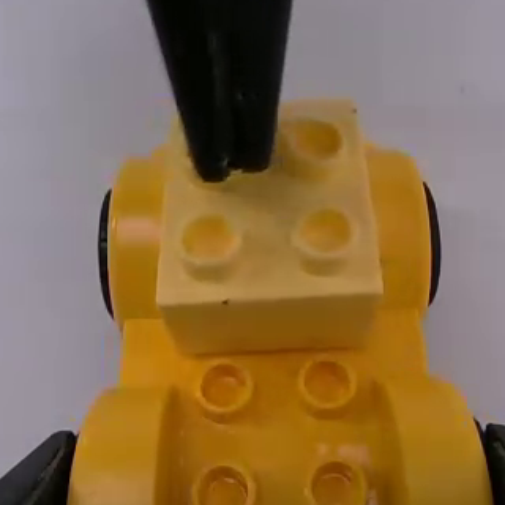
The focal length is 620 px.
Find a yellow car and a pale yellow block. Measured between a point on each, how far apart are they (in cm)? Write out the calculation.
Yellow car: pixel (278, 354), depth ≈ 9.4 cm
Pale yellow block: pixel (272, 209), depth ≈ 8.9 cm
Difference in the image plane ≈ 2.2 cm
Depth difference = 9.4 - 8.9 = 0.5 cm
Straight-line distance = √(difference in the image plane² + depth difference²) = √(2.2² + 0.5²) = 2.3 cm
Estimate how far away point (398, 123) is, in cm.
16.0
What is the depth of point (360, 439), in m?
0.087
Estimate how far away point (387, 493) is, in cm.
8.2
